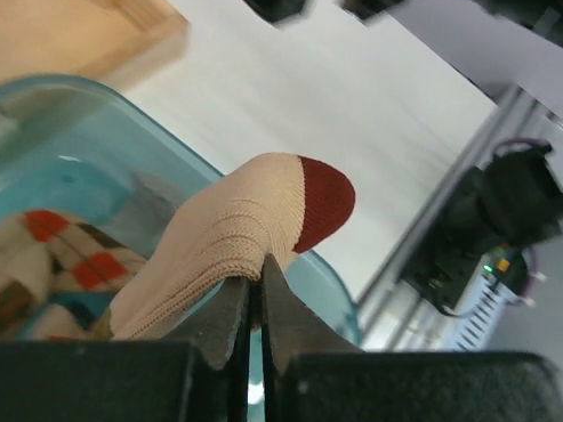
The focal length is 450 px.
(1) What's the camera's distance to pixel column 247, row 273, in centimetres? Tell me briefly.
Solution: Pixel column 247, row 273 has a depth from the camera of 12.6 cm.
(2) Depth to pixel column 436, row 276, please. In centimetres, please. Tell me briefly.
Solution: From the lens, pixel column 436, row 276 is about 49.2 cm away.
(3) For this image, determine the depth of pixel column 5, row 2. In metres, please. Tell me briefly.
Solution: In camera coordinates, pixel column 5, row 2 has a depth of 0.463 m.
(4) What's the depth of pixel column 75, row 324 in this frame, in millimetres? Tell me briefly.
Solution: The camera is separated from pixel column 75, row 324 by 311 mm.
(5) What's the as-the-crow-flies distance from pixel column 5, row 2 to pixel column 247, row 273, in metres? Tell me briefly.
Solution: From pixel column 5, row 2 to pixel column 247, row 273 it is 0.507 m.
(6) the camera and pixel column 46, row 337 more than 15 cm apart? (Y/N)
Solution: Y
